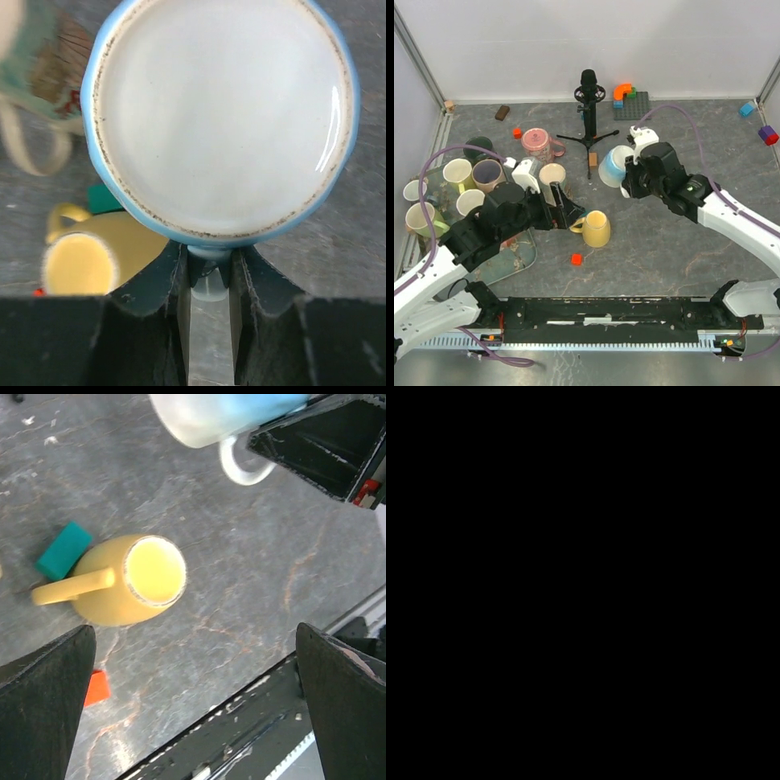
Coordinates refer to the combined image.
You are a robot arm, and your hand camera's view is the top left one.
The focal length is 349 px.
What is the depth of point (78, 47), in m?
0.256
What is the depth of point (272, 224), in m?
0.099
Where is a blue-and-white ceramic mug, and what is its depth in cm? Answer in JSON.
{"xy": [222, 120], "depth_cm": 9.4}
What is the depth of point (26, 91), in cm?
23.9
